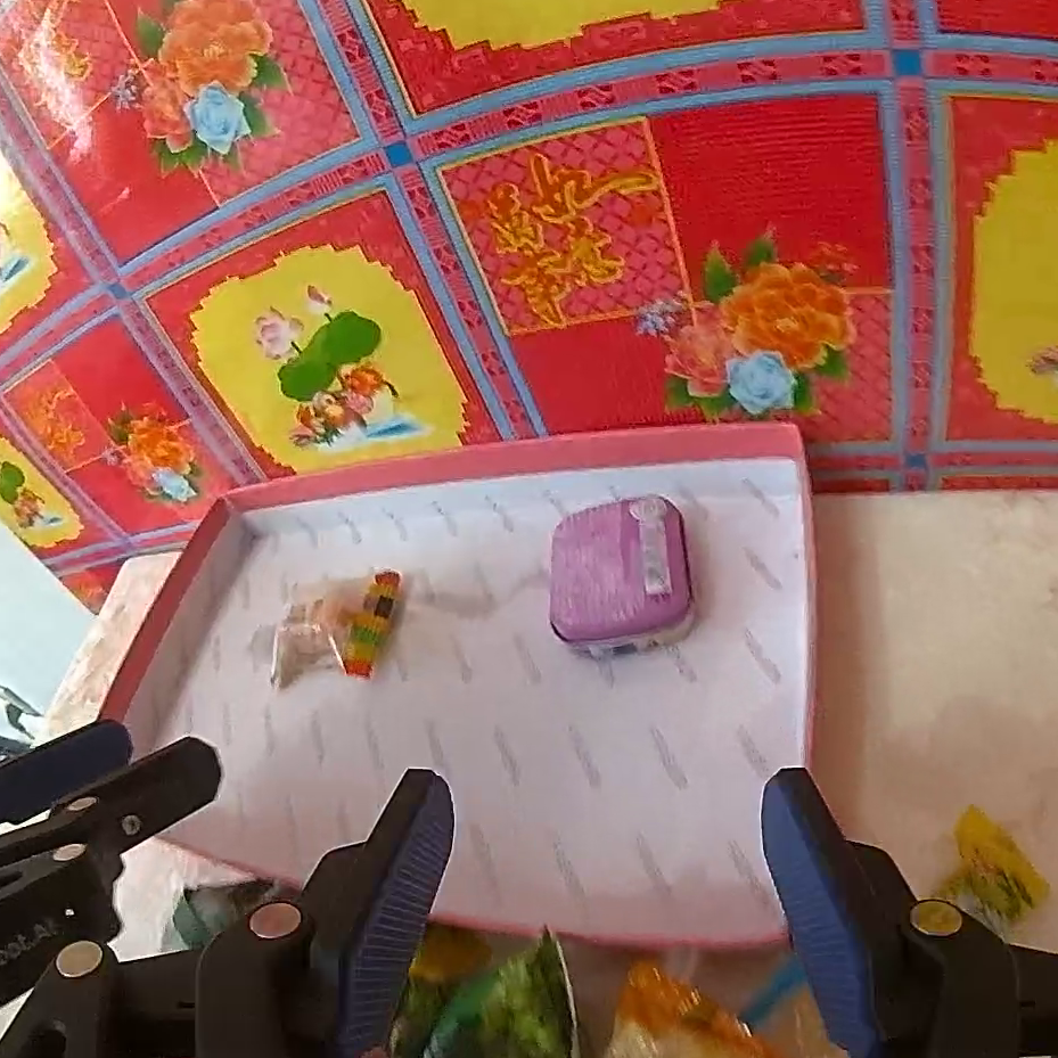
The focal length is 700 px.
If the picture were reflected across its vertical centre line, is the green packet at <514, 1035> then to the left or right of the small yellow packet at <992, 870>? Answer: right
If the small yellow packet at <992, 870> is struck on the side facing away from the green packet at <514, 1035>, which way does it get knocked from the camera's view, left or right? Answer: left
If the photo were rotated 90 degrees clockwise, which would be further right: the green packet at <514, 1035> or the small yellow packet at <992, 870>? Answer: the small yellow packet
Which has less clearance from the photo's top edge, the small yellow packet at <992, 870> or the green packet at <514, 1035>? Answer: the small yellow packet
